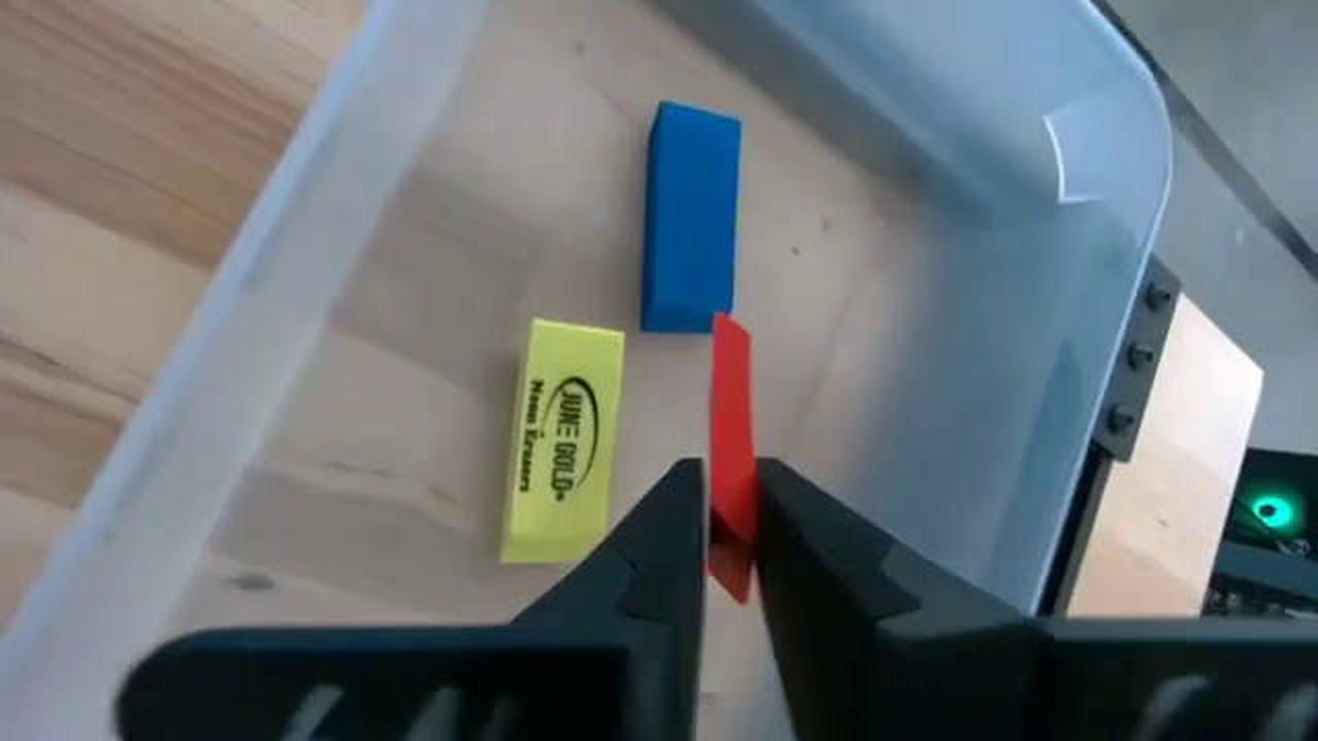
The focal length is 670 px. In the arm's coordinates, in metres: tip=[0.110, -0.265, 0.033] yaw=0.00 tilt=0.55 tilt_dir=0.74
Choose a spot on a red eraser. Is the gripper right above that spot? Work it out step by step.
Red eraser: at (730, 445)
Spot straight below the gripper: (633, 453)
Gap right in the picture: about -0.007 m, ignoring height (the point only appears right of the landing spot because of the viewpoint)
Gap up in the picture: about 0.008 m
Picture right, in the arm's axes = (cos(yaw), sin(yaw)) = (cos(0.00), sin(0.00)) = (1.000, 0.000)
Picture up, in the arm's axes = (-sin(yaw), cos(yaw)) = (0.000, 1.000)
Move = gap right * picture right + gap up * picture up = -0.007 * (1.000, 0.000) + 0.008 * (0.000, 1.000) = (-0.007, 0.008) m
Target = tip + move = (0.110, -0.265) + (-0.007, 0.008) = (0.103, -0.257) m
Distance to move = sqrt((-0.007)^2 + 0.008^2) = 0.011 m
Lined up (within 0.02 m)? 0.011 < 0.02, so yes
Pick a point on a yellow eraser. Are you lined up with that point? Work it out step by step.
Yellow eraser: at (561, 437)
Spot straight below the gripper: (633, 453)
Gap right in the picture: about -0.019 m
Gap up in the picture: about 0.005 m
Picture right, in the arm's axes = (cos(yaw), sin(yaw)) = (cos(0.00), sin(0.00)) = (1.000, 0.000)
Picture up, in the arm's axes = (-sin(yaw), cos(yaw)) = (0.000, 1.000)
Move = gap right * picture right + gap up * picture up = -0.019 * (1.000, 0.000) + 0.005 * (0.000, 1.000) = (-0.019, 0.005) m
Target = tip + move = (0.110, -0.265) + (-0.019, 0.005) = (0.091, -0.260) m
Distance to move = sqrt((-0.019)^2 + 0.005^2) = 0.01965 m
Lined up (within 0.02 m)? 0.01965 < 0.02, so yes
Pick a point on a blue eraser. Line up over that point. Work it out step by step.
Blue eraser: at (690, 217)
Spot straight below the gripper: (633, 453)
Gap right in the picture: about 0.009 m
Gap up in the picture: about 0.052 m
Picture right, in the arm's axes = (cos(yaw), sin(yaw)) = (cos(0.00), sin(0.00)) = (1.000, 0.000)
Picture up, in the arm's axes = (-sin(yaw), cos(yaw)) = (0.000, 1.000)
Move = gap right * picture right + gap up * picture up = 0.009 * (1.000, 0.000) + 0.052 * (0.000, 1.000) = (0.009, 0.052) m
Target = tip + move = (0.110, -0.265) + (0.009, 0.052) = (0.119, -0.213) m
Distance to move = sqrt(0.009^2 + 0.052^2) = 0.053 m
Already lined up (within 0.02 m)? 0.053 >= 0.02, so no
